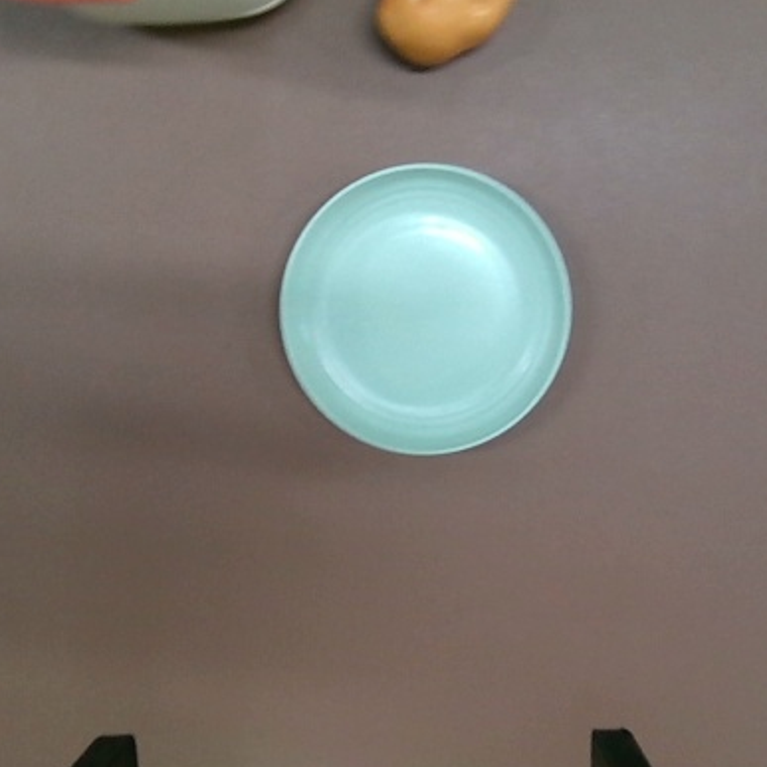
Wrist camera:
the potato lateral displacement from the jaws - right: 1.5cm
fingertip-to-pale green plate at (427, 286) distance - 41.2cm
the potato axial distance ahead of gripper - 32.9cm
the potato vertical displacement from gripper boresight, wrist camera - up: 27.1cm
